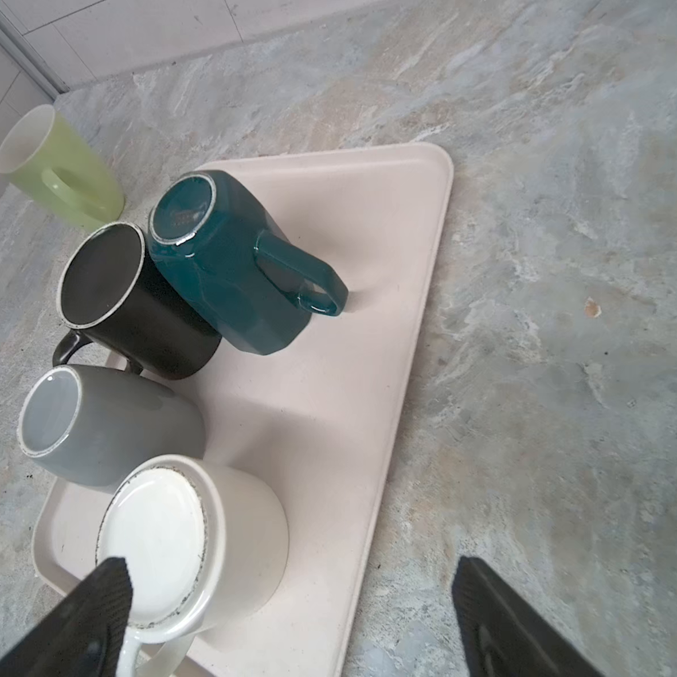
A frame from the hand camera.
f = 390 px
> If this picture were projected onto a screen, which side would the green mug at (68, 168) be on for the audience in front: right or left?
[1] right
[2] left
[2]
> Starting at the green mug at (68, 168) and applying the offset to the white mug at (187, 525) twice, on which side of the white mug at (187, 525) do you land, left or right?
[1] left
[2] right
[2]
> To push the white mug at (187, 525) off the nearer of the photo's left and right edges, which side of it do I poke, left or right?
[1] left
[2] right
[2]
